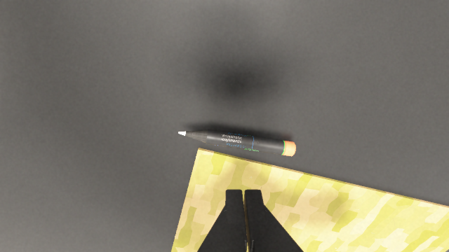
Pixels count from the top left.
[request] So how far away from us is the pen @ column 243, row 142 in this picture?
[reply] 0.156 metres.
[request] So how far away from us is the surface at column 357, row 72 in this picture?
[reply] 0.141 metres.
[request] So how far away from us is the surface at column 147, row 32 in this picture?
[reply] 0.132 metres.
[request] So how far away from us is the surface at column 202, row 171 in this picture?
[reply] 0.181 metres.
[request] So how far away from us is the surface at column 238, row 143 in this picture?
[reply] 0.156 metres.
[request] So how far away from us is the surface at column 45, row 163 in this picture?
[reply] 0.183 metres.
